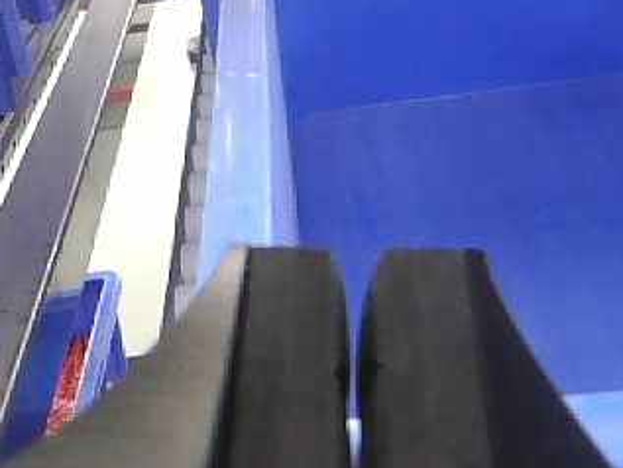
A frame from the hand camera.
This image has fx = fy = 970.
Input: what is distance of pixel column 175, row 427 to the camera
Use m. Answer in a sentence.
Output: In camera coordinates, pixel column 175, row 427 has a depth of 0.083 metres.
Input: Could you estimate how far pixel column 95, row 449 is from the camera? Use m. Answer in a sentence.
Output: The camera's distance to pixel column 95, row 449 comes out to 0.079 metres.
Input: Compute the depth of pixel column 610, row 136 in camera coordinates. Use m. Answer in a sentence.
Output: The camera is separated from pixel column 610, row 136 by 0.523 metres.
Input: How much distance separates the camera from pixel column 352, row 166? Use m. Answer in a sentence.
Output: From the lens, pixel column 352, row 166 is about 0.531 metres away.
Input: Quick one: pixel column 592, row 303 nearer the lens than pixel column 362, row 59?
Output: yes
